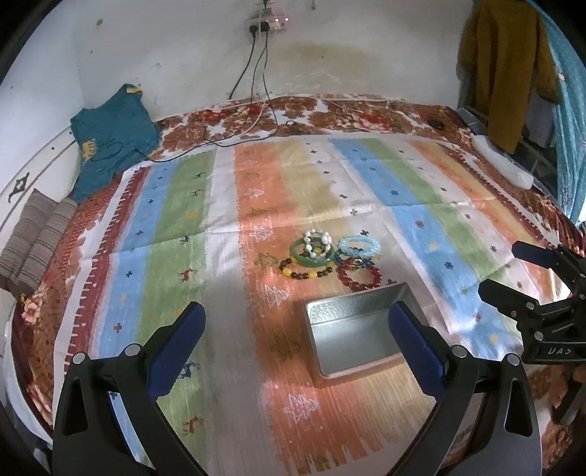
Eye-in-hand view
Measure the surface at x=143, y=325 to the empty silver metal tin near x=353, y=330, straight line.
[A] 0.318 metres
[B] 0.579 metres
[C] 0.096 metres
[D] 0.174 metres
[A] 0.318 metres
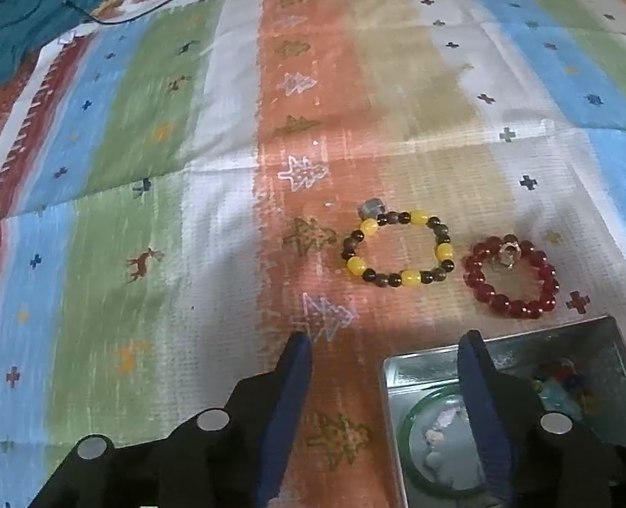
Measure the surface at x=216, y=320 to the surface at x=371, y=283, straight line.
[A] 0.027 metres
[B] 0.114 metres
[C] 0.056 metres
[B] 0.114 metres
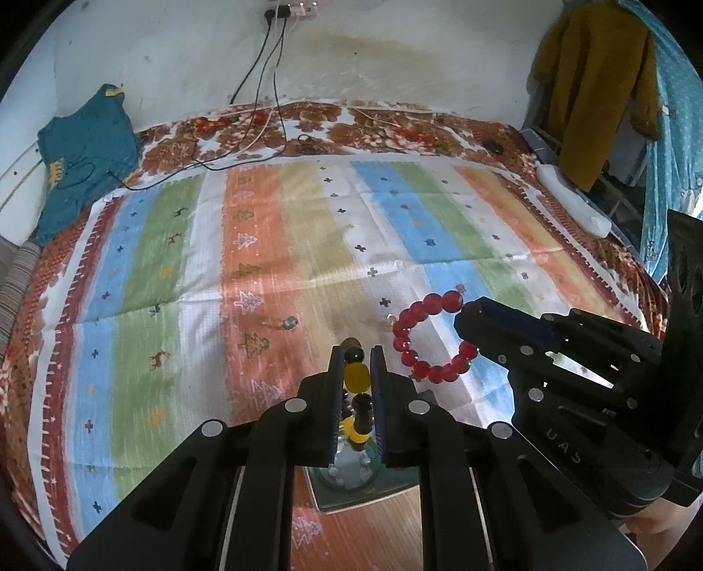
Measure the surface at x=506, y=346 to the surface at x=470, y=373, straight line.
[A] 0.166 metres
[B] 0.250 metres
[B] 0.250 metres
